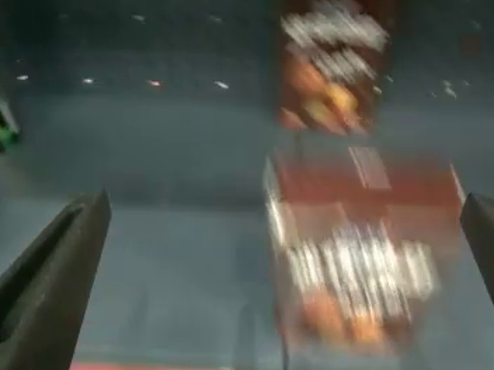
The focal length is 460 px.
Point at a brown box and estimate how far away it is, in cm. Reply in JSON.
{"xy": [337, 10], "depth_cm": 37.1}
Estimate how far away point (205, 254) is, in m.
0.38
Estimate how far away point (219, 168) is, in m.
0.44
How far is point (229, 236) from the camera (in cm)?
39.4
